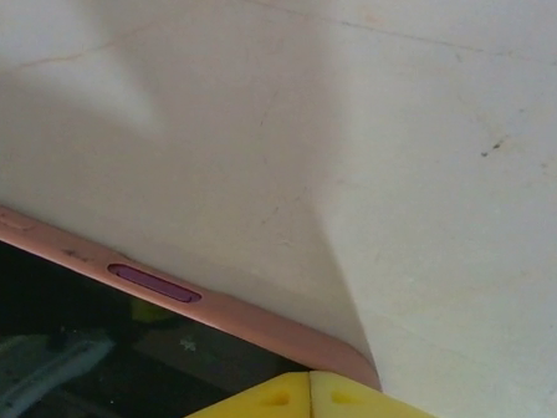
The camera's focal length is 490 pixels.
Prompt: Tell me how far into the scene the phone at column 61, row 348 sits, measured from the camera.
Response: 4 inches

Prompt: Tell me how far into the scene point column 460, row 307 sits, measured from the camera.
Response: 3 inches

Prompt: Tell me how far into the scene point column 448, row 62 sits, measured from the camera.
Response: 3 inches

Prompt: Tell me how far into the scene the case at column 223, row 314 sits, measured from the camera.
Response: 4 inches

